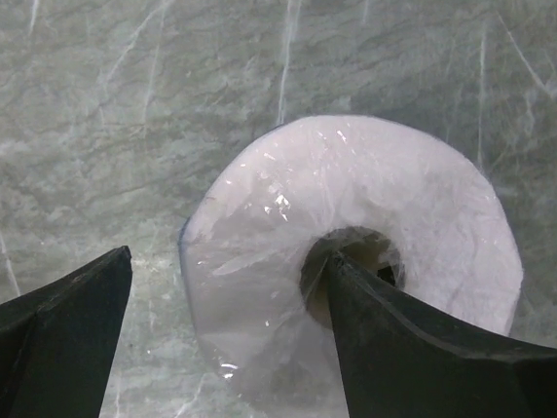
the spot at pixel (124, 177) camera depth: 234 millimetres
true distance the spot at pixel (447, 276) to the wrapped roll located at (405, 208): 29 millimetres
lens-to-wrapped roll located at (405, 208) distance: 155 millimetres
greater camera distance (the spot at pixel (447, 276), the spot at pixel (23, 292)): The spot at pixel (23, 292)
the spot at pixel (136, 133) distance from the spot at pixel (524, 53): 227 millimetres
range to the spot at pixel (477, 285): 159 millimetres
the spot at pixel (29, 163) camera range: 229 millimetres
